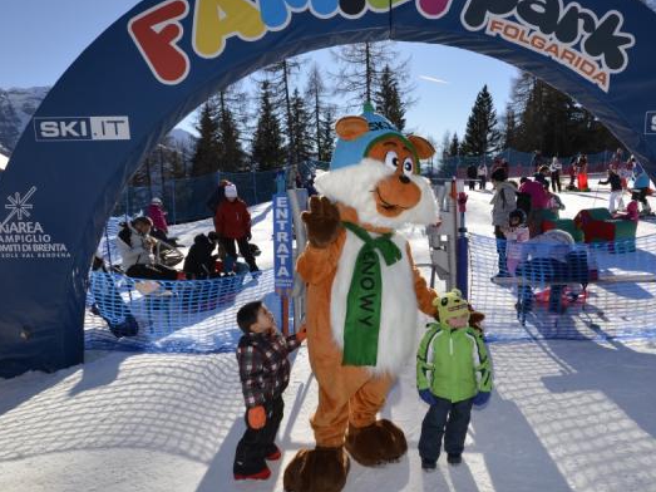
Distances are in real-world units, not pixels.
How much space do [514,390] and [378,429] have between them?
4.87 ft

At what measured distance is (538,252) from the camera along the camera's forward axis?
20.4 feet

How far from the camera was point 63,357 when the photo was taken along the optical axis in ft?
16.3

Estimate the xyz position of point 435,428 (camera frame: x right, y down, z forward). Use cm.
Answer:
(68, 114, 299)

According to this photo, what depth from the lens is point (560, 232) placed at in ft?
20.3

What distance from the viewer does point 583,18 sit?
4.42 m

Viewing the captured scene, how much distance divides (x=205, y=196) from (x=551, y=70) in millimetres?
19440

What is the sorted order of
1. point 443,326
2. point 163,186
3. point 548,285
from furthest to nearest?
point 163,186
point 548,285
point 443,326

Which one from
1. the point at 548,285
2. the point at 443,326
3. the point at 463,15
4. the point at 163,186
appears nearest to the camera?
the point at 443,326

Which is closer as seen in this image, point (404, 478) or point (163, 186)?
point (404, 478)

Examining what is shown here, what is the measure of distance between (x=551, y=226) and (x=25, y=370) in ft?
24.7

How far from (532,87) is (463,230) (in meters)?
39.4

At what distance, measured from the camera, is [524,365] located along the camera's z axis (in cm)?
452

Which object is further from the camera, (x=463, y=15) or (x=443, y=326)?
(x=463, y=15)

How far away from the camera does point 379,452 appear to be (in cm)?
311

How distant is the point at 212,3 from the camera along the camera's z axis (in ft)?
15.0

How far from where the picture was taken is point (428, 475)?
3.00m

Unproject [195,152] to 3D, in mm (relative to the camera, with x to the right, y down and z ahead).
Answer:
(-9362, -6690, 36011)

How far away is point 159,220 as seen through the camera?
1165 centimetres

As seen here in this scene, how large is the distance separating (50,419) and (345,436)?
243cm

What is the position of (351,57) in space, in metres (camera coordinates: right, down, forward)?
(1.44, -10.83, 27.91)

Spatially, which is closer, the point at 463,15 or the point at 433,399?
the point at 433,399

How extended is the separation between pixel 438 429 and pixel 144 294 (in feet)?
14.7
